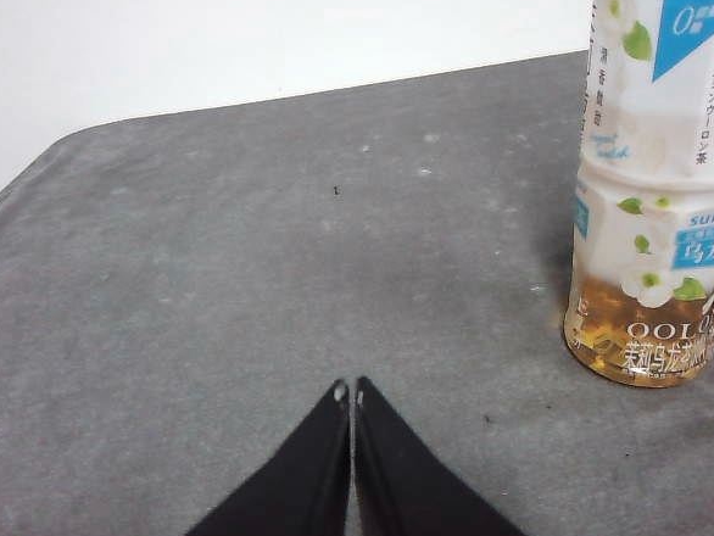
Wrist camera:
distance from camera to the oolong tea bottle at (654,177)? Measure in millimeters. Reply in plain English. The oolong tea bottle at (654,177) has a depth from the camera of 198 mm.
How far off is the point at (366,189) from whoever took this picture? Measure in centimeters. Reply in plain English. The point at (366,189) appears at a camera distance of 44.9 cm.
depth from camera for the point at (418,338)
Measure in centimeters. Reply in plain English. From the lens, the point at (418,338) is about 30.0 cm away.
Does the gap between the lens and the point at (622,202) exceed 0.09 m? Yes
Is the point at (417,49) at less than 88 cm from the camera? Yes
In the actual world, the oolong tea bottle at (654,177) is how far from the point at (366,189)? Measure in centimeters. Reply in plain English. distance from the oolong tea bottle at (654,177) to the point at (366,189) is roughly 27.2 cm
